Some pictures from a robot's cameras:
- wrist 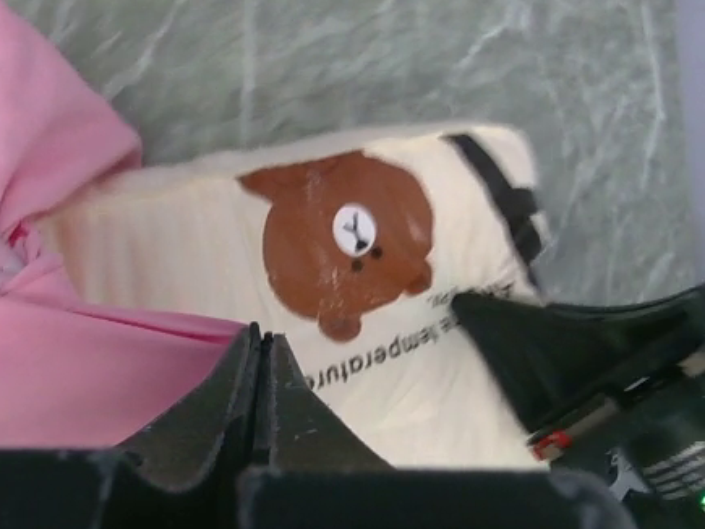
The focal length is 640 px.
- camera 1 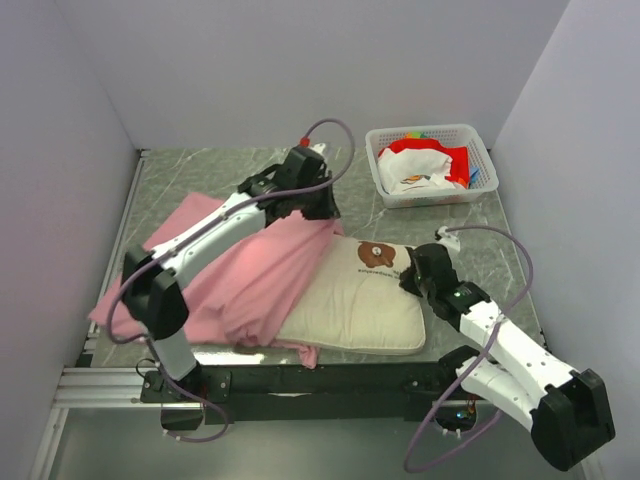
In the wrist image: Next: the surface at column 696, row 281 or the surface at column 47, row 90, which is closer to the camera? The surface at column 47, row 90.
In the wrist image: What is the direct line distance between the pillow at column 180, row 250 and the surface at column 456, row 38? 10in.
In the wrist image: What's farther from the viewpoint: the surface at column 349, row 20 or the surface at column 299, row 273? The surface at column 349, row 20.
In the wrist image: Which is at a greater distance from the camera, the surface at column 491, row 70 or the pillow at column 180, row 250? The surface at column 491, row 70.
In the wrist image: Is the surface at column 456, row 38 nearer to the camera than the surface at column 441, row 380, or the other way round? The surface at column 441, row 380.
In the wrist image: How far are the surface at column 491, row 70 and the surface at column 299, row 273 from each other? 9in.
